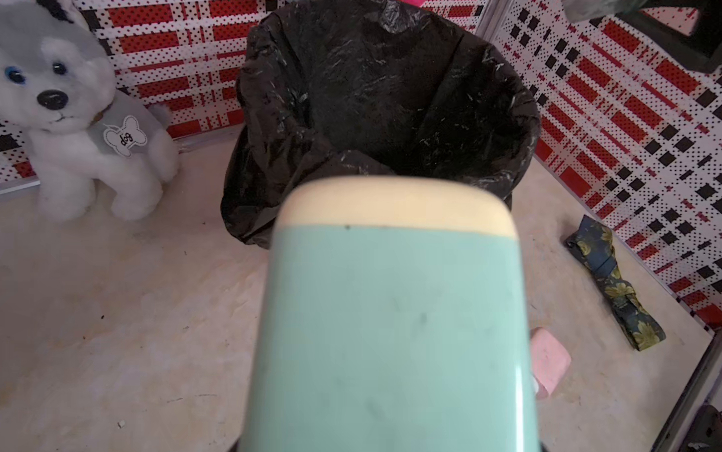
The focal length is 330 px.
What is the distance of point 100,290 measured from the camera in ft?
1.374

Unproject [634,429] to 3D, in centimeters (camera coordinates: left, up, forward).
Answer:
(-38.2, -26.6, 43.9)

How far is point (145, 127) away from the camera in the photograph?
17.91 inches

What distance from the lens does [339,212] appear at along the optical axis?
65 mm

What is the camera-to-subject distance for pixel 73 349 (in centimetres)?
38.3

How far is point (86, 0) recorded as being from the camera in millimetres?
399

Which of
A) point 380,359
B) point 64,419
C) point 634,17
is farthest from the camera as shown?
point 64,419

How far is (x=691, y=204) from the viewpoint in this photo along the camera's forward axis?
0.572 m

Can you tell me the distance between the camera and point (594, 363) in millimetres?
481

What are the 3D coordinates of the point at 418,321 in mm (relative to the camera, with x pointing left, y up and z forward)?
(-10, -16, 58)

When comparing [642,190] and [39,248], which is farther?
[642,190]

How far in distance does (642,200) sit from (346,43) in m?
0.661

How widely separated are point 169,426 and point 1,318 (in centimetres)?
21.5

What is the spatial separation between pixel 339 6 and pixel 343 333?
33.4cm

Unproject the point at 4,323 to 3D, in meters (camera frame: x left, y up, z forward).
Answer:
(0.381, -0.098, 0.386)

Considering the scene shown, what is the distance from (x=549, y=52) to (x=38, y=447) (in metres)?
0.960

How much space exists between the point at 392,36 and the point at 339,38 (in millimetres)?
55

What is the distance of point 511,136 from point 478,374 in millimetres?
263

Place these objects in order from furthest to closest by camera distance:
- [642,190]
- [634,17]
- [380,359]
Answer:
[642,190], [634,17], [380,359]

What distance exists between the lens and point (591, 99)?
65.1cm

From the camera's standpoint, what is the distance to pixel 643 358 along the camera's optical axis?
0.500m

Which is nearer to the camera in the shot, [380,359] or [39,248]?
[380,359]

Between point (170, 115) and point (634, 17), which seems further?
point (170, 115)
